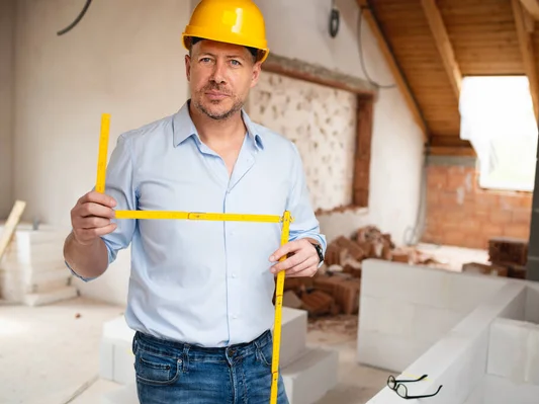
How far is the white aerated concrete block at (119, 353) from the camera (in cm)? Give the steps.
Edges: (120, 315), (120, 383)
Actual size: about 38.3 cm
Apparent size = 383 - 315 = 68 px
Focal length: about 590 px
Depth = focal length * actual size / apparent size = 590 * 38.3 / 68 = 332.3 cm
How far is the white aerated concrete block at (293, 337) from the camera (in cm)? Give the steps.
Edges: (286, 307), (283, 368)
Actual size: about 34.7 cm
Apparent size = sqrt((286 - 283)^2 + (368 - 307)^2) = 61 px
Depth = focal length * actual size / apparent size = 590 * 34.7 / 61 = 335.6 cm
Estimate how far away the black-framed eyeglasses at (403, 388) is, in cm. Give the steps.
Edges: (388, 387), (442, 385)
Actual size: about 16.3 cm
Apparent size = sqrt((442 - 388)^2 + (387 - 385)^2) = 54 px
Depth = focal length * actual size / apparent size = 590 * 16.3 / 54 = 178.1 cm
